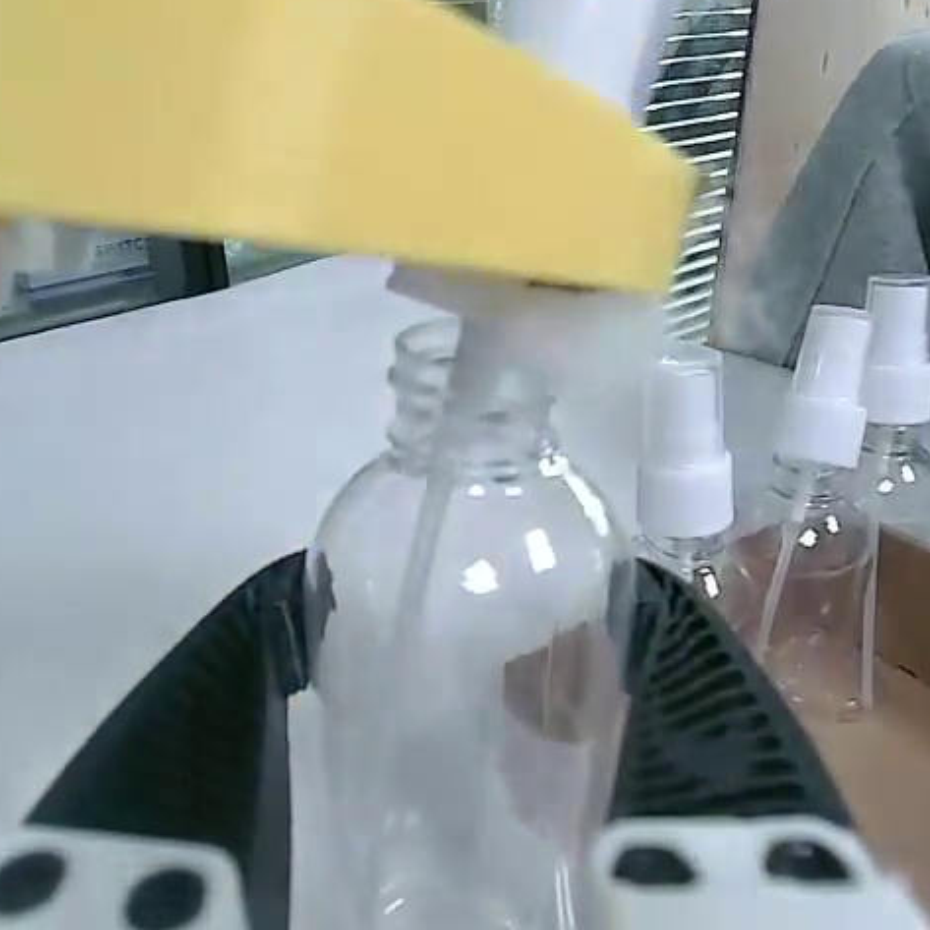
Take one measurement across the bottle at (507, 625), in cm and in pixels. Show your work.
Physical size ≈ 4.4 cm
Edge pixels: (309, 625), (630, 625)
Apparent size = 630 - 309 = 321 px
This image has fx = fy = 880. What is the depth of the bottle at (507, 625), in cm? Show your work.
Distance from the camera = focal length * physical size / apparent size = 880 * 4.4 / 321 = 12.1 cm
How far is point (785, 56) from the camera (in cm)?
98.3
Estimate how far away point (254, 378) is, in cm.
55.7
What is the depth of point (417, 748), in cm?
12.2
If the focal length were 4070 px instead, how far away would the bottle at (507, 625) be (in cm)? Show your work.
Distance from the camera = focal length * physical size / apparent size = 4070 * 4.4 / 321 = 55.8 cm
